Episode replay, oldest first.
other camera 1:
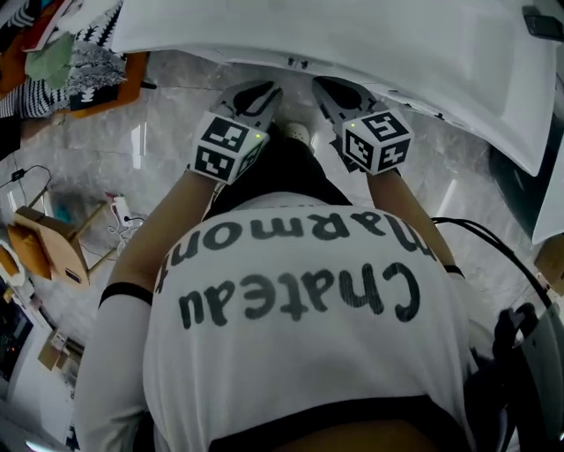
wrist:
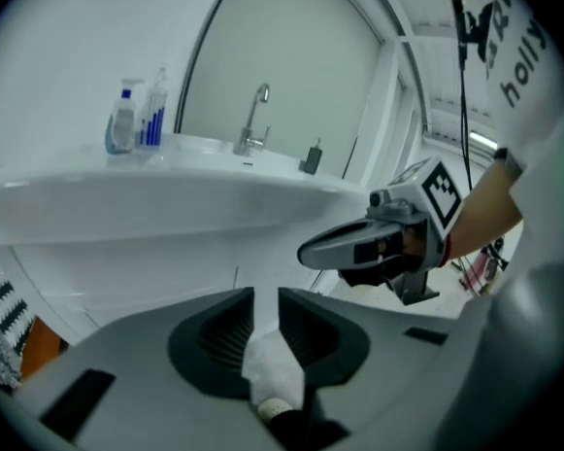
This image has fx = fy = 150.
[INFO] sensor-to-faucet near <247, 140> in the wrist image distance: 47.4 cm
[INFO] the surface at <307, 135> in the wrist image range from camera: 93.4 cm
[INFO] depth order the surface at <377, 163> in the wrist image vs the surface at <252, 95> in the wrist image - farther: the surface at <377, 163> in the wrist image
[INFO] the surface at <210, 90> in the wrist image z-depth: 46.3 cm
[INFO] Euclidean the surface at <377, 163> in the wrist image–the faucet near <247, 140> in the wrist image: 207.7 cm
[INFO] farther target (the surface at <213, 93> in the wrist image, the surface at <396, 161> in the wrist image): the surface at <396, 161> in the wrist image
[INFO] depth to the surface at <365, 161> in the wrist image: 130.3 cm
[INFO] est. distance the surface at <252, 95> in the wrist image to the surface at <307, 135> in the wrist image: 48.0 cm
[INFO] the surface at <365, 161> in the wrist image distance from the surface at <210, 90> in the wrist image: 144.3 cm
